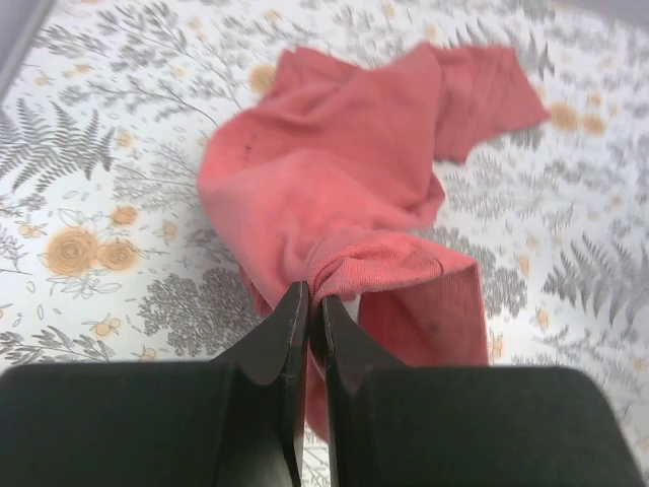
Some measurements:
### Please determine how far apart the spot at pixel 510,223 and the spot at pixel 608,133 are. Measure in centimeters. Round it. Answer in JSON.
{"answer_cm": 19}

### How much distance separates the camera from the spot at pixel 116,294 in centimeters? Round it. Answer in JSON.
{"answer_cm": 35}

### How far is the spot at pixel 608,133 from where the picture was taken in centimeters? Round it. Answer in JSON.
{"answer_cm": 48}

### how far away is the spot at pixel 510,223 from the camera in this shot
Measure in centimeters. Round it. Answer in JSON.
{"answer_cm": 43}

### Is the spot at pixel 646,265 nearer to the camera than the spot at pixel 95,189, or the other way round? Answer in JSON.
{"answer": "spot at pixel 95,189"}

